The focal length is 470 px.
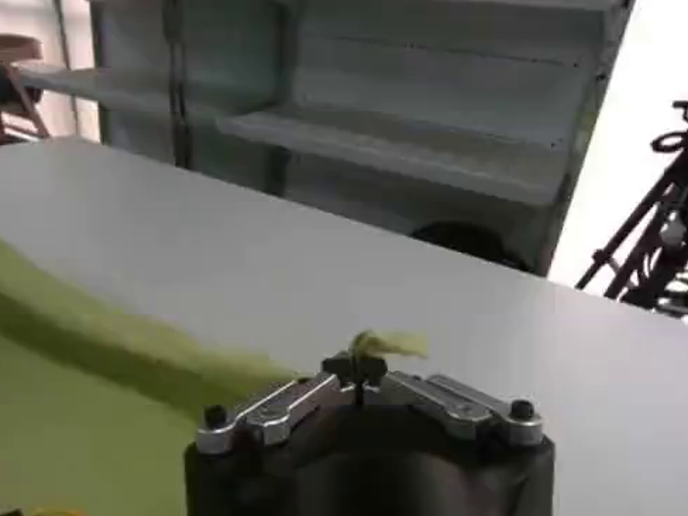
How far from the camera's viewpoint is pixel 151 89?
5.167ft

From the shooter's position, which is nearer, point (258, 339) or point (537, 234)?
point (258, 339)

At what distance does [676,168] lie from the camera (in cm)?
101.7

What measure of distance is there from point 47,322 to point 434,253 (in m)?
0.370

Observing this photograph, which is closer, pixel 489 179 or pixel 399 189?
pixel 489 179

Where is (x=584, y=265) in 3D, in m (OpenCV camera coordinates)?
(0.697, 0.023, 1.350)

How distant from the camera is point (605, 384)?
0.350 meters

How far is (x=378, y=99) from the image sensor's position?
142.8 cm

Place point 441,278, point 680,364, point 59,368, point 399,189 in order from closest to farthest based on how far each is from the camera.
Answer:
point 59,368 < point 680,364 < point 441,278 < point 399,189

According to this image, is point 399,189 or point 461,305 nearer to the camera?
point 461,305

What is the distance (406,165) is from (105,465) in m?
0.932

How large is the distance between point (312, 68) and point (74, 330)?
1.341m

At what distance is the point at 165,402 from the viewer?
0.297m

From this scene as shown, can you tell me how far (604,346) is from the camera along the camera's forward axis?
0.392 m

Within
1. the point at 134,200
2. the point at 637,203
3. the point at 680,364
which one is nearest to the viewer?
the point at 680,364

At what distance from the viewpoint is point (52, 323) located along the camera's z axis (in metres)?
0.335

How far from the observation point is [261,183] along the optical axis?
5.518 feet

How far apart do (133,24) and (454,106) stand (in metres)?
1.304

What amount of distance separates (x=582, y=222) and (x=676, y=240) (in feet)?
1.263

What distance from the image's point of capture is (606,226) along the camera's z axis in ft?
4.203

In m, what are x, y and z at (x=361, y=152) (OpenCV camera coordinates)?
(0.042, -0.251, 1.126)

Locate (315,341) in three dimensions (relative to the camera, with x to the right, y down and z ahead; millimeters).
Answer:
(-23, 66, 368)

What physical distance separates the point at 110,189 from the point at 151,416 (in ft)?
1.393
